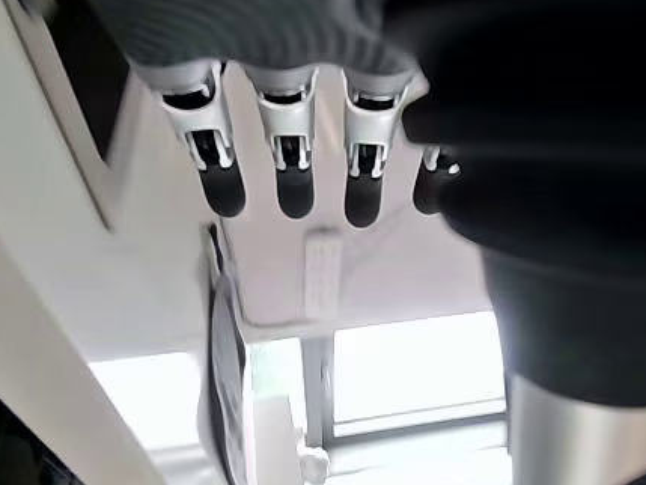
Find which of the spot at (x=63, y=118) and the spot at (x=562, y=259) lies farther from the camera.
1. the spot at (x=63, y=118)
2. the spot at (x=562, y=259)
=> 1
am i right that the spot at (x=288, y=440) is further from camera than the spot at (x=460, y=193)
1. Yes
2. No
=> 1
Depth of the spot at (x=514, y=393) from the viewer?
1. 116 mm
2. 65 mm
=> 2
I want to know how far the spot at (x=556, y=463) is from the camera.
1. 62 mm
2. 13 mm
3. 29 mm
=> 1
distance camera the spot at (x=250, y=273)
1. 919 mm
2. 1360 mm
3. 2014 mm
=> 1
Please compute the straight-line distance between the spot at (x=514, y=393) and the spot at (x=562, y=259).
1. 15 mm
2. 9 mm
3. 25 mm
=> 3
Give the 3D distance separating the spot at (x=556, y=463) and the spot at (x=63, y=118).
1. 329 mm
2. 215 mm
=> 2
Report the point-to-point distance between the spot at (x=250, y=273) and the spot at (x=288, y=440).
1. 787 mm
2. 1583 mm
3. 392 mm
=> 3
